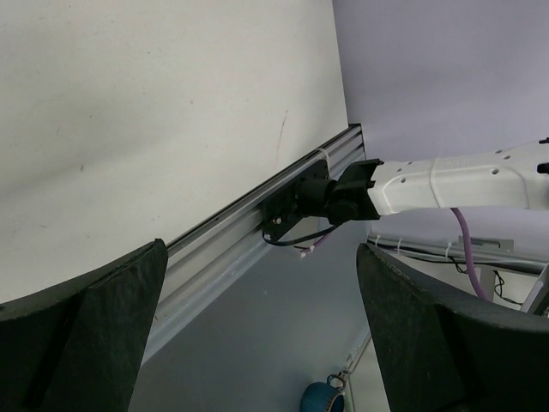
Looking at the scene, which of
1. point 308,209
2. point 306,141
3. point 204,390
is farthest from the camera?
point 306,141

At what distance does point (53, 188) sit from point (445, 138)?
672 mm

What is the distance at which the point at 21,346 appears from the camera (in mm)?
66

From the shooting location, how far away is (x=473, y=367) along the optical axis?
0.205 ft

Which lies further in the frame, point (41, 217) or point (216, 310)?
point (216, 310)

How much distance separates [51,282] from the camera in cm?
28.8

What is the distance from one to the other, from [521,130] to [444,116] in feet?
0.42

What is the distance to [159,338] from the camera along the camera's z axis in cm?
37.6

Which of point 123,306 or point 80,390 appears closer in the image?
point 80,390

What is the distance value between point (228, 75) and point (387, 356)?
40.4 centimetres

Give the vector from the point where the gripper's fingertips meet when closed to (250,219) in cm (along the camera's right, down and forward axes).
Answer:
(-2.7, -0.2, 33.6)

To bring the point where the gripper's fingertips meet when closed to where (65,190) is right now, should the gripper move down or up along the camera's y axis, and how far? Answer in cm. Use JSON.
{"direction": "up", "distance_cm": 3.3}

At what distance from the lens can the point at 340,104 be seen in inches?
27.08

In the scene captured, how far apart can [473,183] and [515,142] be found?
341mm

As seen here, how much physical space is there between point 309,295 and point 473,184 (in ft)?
1.19

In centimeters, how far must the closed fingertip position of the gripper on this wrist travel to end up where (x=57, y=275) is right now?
23.5

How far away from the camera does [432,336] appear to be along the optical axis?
79 mm

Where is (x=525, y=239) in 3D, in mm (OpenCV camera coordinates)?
(512, 63, 674)

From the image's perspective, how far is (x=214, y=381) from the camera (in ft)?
1.47

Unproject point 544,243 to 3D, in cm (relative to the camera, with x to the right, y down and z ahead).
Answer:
(53.6, 6.9, 65.6)

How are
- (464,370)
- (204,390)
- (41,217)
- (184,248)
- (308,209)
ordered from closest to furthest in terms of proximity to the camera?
(464,370) < (41,217) < (184,248) < (204,390) < (308,209)

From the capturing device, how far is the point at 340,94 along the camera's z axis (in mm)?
681

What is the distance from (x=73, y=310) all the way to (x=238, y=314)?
41.7 centimetres

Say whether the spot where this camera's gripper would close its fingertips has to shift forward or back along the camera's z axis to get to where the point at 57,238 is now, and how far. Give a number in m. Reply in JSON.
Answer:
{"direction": "forward", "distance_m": 0.139}

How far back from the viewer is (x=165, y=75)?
0.36 metres

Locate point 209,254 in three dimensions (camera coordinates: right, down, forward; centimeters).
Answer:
(-8.1, 5.9, 42.9)

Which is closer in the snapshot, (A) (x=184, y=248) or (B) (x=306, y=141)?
(A) (x=184, y=248)
